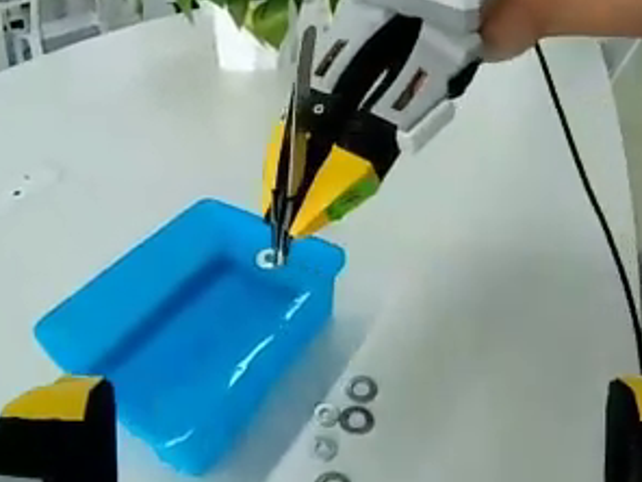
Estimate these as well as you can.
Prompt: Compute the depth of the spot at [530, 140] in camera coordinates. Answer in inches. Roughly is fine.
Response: 21 in

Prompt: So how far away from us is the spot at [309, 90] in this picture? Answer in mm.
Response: 221 mm

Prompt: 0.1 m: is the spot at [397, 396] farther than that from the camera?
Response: yes

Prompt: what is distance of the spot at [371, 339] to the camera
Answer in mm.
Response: 298 mm

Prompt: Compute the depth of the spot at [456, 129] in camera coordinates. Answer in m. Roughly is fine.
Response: 0.56 m

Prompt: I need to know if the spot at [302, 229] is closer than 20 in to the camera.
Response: yes

